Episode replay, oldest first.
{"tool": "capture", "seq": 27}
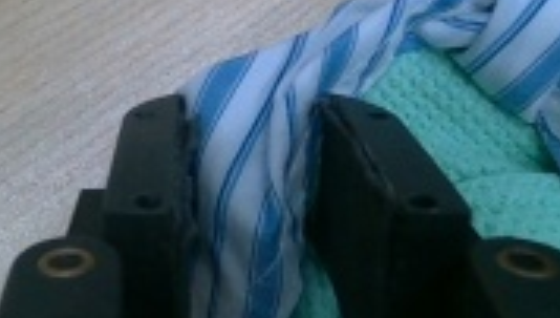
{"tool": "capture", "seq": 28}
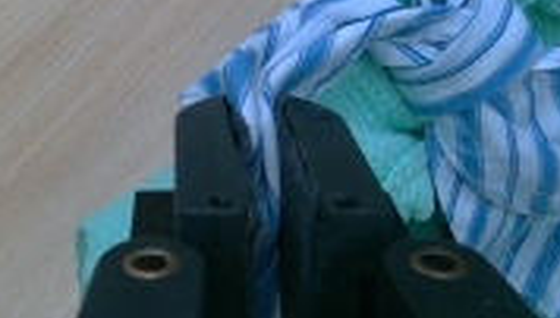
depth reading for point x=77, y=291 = 183 millimeters
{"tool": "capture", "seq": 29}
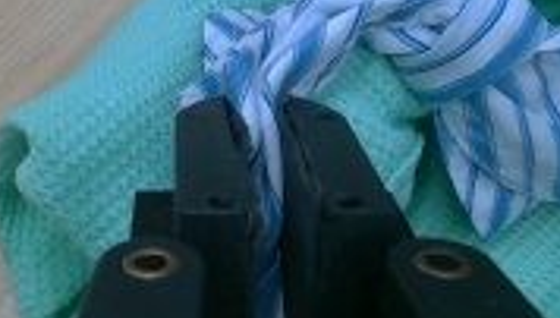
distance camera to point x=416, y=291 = 68 millimeters
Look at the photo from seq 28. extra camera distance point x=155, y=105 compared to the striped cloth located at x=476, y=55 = 100 millimeters
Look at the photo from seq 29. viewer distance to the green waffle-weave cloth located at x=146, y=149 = 117 millimeters
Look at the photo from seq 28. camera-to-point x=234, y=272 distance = 77 millimeters
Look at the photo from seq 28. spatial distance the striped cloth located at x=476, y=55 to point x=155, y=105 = 120 millimeters
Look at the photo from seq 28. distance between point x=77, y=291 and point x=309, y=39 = 118 millimeters
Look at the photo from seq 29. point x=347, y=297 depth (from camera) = 79 millimeters
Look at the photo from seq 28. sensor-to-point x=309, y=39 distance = 95 millimeters
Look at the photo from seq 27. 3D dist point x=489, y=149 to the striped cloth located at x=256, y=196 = 39 millimeters
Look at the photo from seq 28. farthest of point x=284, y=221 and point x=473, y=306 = Point x=284, y=221
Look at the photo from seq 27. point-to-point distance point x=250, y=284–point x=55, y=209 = 37 millimeters
